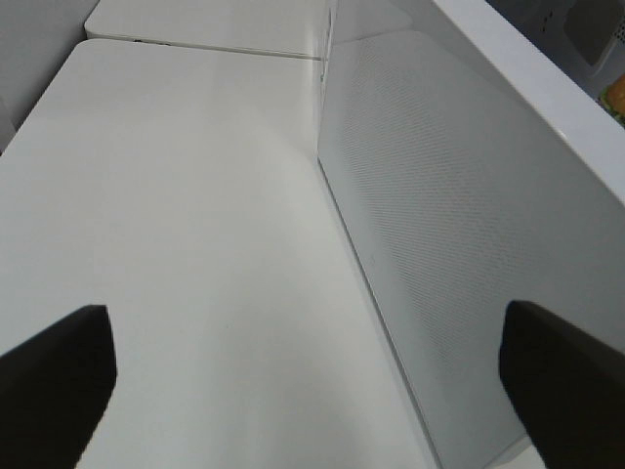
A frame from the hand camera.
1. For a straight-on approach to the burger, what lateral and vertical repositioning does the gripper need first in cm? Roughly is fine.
27 to the right, 2 up
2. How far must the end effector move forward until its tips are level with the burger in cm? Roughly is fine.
33
